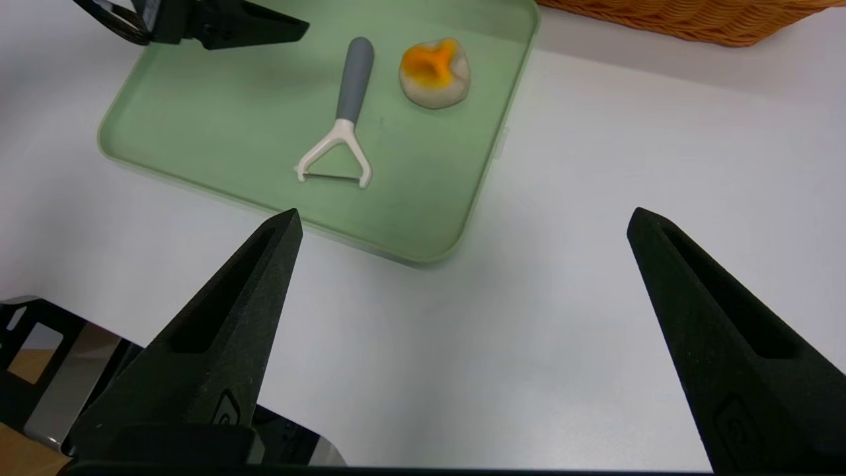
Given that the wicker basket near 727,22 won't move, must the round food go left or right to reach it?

right

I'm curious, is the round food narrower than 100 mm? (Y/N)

Y

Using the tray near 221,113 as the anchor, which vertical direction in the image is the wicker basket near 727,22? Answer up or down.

up

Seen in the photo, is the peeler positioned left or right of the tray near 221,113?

right

